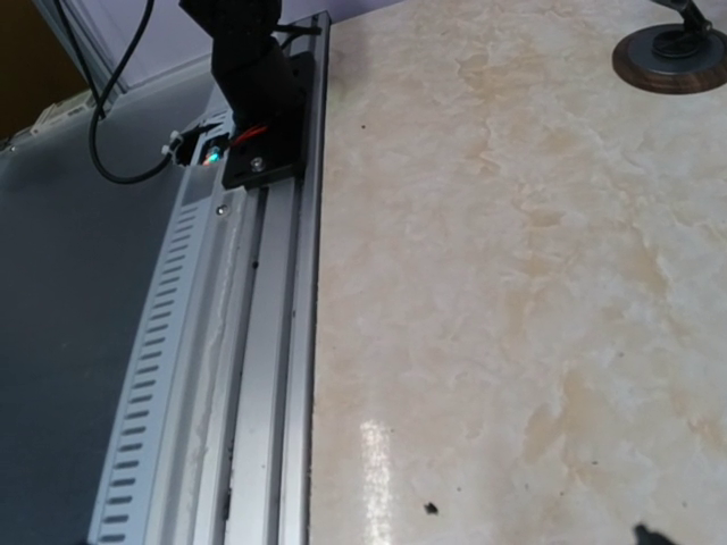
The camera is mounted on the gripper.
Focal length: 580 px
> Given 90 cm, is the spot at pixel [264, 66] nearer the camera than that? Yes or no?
yes
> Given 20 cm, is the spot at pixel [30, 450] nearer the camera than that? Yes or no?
no
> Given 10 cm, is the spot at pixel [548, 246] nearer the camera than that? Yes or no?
no
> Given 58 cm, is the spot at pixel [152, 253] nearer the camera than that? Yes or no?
yes
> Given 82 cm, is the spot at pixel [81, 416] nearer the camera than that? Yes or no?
yes
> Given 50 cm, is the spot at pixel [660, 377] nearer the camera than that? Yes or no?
yes
